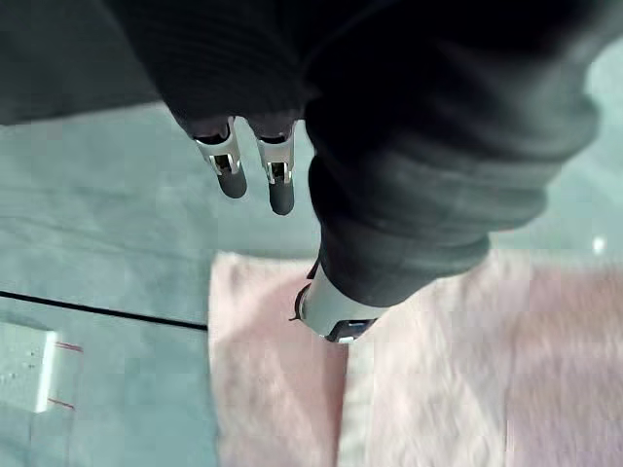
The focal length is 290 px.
The distance from the camera to point <199, 109> is 9.6 cm.
The camera sees point <205, 96> at a depth of 9.0 cm.
In camera coordinates, point <464, 221> has a depth of 6.2 cm.
The camera sees point <232, 31> at a depth of 6.7 cm.
The estimated depth of point <145, 16> from the camera is 6.4 cm.
The Euclidean distance from point <179, 39> to point <145, 16> measures 0.8 cm.
Point <179, 39> appears at a camera distance of 7.0 cm.
